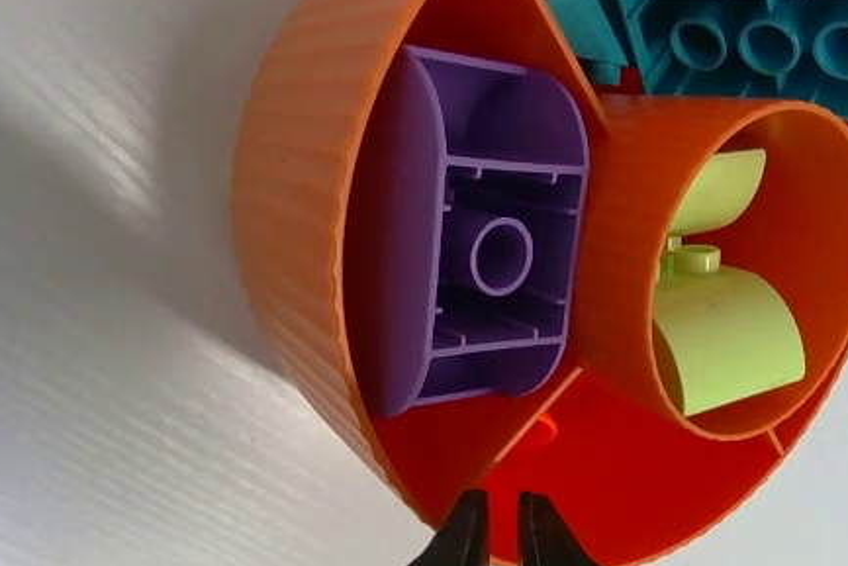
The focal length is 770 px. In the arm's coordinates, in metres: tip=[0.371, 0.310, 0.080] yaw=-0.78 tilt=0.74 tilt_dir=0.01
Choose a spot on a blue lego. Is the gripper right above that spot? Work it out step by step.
Blue lego: at (835, 18)
Going straight down, the gripper lands at: (479, 486)
Offset right in the image ≈ 0.068 m
Offset up in the image ≈ 0.088 m
Image right, in the arm's axes = (cos(yaw), sin(yaw)) = (cos(-0.78), sin(-0.78)) = (0.711, -0.703)
Image up, in the arm's axes = (-sin(yaw), cos(yaw)) = (0.703, 0.711)
Move = offset right × image right + offset up × image up = 0.068 × (0.711, -0.703) + 0.088 × (0.703, 0.711) = (0.110, 0.015) m
Goal = tip + move = (0.371, 0.310) + (0.110, 0.015) = (0.481, 0.325) m
Length of the move = √(0.110² + 0.015²) = 0.111 m
Lined up (within 0.02 m)? 0.111 ≥ 0.02, so no
